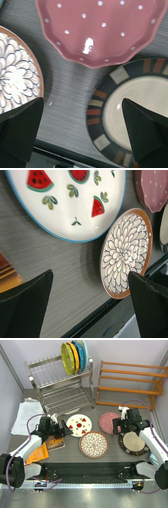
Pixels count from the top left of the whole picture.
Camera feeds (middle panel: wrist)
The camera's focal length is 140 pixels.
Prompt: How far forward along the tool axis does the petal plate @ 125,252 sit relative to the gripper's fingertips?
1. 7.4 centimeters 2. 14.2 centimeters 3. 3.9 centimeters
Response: 2.

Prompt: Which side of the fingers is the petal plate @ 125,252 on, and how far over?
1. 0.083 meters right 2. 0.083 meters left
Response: 1.

